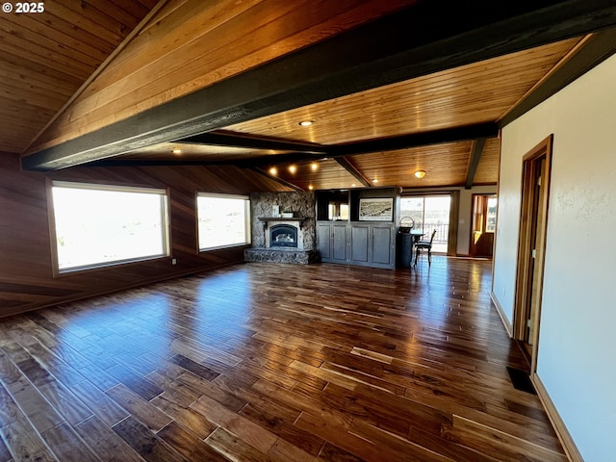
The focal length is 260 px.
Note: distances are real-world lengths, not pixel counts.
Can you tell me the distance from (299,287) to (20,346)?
3.63 metres

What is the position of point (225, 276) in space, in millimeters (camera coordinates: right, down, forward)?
(-1815, 1008, 5684)

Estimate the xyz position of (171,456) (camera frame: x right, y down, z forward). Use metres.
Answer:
(-0.81, 1.35, 1.54)

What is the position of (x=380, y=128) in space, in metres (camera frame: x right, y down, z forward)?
(1.19, -1.67, 4.21)

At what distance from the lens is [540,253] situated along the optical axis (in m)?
2.23

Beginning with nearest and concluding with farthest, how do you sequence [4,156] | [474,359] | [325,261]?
[474,359], [4,156], [325,261]

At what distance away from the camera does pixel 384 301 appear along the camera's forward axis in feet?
13.4

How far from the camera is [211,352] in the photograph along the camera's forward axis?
2.64 metres

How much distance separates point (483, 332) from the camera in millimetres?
3066

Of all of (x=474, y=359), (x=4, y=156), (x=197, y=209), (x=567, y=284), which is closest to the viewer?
(x=567, y=284)

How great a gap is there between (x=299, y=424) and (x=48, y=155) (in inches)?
159

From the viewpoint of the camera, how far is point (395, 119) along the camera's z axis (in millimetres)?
3777

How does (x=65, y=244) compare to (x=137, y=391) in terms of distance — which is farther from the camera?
(x=65, y=244)

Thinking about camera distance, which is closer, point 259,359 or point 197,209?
point 259,359

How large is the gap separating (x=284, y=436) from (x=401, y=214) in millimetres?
8921

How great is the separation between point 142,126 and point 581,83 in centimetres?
319

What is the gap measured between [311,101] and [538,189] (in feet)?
9.01

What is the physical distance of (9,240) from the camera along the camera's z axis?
3.55m

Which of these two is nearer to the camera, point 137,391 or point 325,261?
point 137,391

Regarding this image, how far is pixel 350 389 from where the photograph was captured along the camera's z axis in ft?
6.93

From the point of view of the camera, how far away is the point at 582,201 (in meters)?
1.61

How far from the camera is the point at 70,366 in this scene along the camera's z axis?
7.97 feet

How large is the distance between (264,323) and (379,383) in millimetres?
1630
